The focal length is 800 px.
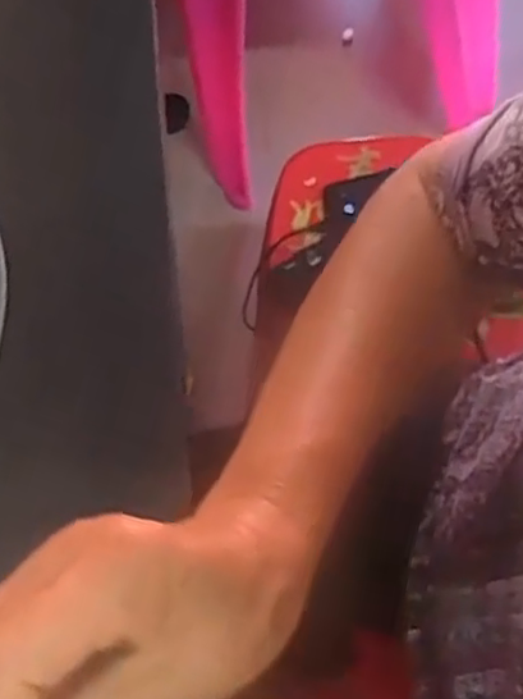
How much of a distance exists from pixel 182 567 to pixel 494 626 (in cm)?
20.1

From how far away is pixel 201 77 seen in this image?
1242 mm

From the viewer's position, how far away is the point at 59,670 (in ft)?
0.663

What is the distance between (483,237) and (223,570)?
0.575ft

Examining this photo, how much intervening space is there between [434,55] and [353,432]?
1.233 m

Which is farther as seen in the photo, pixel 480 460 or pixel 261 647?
pixel 480 460

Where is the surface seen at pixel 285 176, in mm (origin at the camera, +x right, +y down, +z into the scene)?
(24, -170, 829)

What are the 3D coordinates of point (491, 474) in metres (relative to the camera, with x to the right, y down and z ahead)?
(0.116, 0.064, 0.402)

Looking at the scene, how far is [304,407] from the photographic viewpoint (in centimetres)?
30.1

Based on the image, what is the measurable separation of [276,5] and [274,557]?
4.782 feet

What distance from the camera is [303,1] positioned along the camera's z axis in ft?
5.060

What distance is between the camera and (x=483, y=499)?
1.298 ft

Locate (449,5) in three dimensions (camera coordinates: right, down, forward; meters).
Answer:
(0.287, -0.519, 1.298)

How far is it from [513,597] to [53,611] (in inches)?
8.58

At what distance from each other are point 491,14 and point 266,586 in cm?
128.8

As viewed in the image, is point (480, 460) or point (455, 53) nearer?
point (480, 460)

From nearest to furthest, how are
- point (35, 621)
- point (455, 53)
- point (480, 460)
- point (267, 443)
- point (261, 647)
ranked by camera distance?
point (35, 621), point (261, 647), point (267, 443), point (480, 460), point (455, 53)

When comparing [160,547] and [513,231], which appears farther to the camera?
[513,231]

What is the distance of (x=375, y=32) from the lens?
5.155ft

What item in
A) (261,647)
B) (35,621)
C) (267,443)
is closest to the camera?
(35,621)

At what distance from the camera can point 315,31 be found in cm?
158.6

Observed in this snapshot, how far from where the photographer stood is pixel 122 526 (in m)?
0.216

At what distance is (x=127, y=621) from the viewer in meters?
0.212
